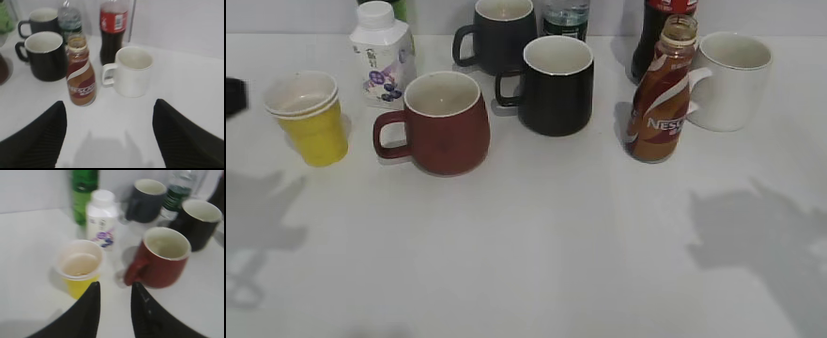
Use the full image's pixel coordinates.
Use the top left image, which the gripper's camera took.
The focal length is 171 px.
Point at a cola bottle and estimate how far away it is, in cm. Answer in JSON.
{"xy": [112, 29], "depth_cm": 35.3}
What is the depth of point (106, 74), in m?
0.39
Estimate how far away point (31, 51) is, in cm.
33.6
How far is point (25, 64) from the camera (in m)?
0.42
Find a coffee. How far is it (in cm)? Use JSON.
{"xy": [80, 75], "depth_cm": 28.1}
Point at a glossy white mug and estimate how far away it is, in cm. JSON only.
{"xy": [133, 71], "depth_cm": 31.4}
